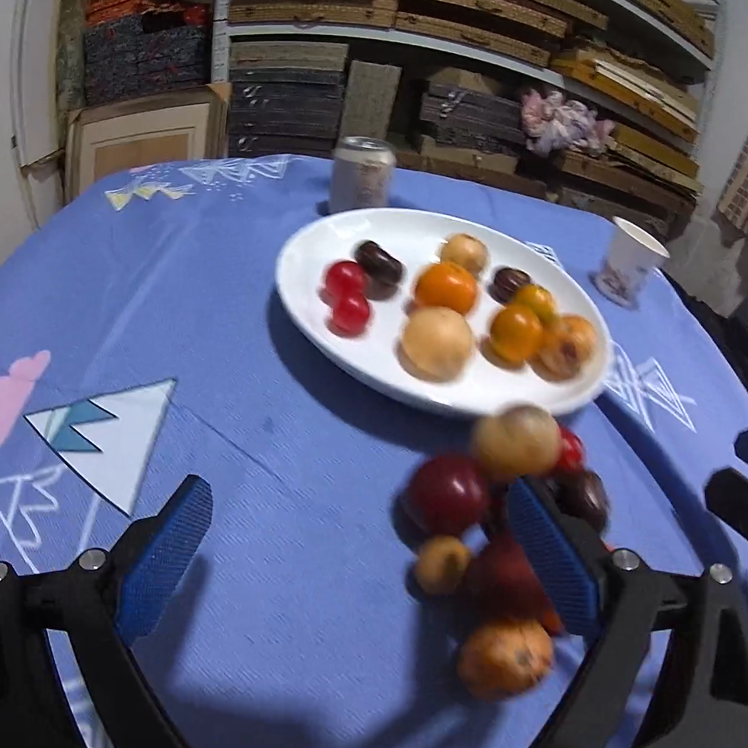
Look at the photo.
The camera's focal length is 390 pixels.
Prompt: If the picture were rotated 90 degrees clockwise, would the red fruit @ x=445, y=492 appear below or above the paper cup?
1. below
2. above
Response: 2. above

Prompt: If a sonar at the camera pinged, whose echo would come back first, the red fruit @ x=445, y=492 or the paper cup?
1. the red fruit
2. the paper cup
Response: 1. the red fruit

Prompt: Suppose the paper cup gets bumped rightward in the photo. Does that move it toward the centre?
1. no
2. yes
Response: 1. no

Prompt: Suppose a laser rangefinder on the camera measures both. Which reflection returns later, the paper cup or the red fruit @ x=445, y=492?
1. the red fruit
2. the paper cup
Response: 2. the paper cup

